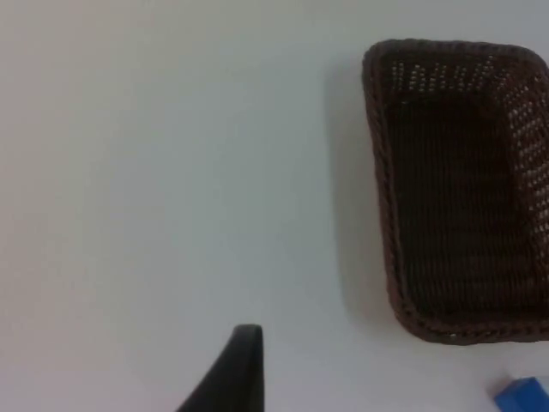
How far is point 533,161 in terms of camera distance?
0.514 metres

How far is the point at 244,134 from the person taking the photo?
52.8 centimetres

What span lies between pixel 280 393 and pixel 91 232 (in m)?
0.213

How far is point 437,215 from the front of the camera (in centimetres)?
50.8

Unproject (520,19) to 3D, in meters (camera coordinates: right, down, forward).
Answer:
(0.300, -0.243, 0.657)

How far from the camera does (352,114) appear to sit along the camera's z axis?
0.558 meters

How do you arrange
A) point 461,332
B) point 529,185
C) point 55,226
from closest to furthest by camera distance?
point 461,332 < point 55,226 < point 529,185

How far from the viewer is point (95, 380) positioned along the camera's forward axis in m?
0.413

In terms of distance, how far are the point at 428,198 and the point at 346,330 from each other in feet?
0.508

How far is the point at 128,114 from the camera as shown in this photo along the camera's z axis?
1.701 feet

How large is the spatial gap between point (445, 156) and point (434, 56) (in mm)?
100

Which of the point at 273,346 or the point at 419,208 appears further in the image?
the point at 419,208

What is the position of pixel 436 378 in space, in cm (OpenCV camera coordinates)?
(13.6, 13.9, 45.4)

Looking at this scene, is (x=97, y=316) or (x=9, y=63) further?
(x=9, y=63)

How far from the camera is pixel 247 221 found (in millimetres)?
488

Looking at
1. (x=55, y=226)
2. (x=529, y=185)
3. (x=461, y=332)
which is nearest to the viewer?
(x=461, y=332)

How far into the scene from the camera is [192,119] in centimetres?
52.7

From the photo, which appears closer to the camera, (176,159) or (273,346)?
(273,346)

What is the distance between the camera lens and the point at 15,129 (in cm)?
49.4

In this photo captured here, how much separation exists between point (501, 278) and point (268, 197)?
0.229 metres

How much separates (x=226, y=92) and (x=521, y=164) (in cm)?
30.7

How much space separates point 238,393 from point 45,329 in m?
0.382

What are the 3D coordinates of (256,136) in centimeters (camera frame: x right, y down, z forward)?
(-2.2, -8.0, 52.9)
